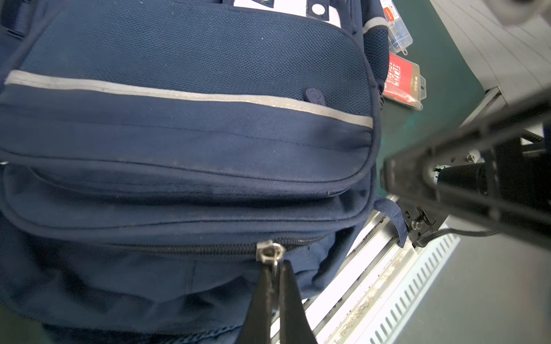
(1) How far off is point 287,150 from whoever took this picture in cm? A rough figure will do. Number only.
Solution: 11
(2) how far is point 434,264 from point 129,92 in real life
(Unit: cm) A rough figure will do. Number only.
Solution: 40
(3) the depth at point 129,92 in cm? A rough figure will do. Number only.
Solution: 11
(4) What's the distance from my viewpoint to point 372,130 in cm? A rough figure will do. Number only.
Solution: 12
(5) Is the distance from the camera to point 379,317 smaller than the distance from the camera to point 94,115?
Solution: No
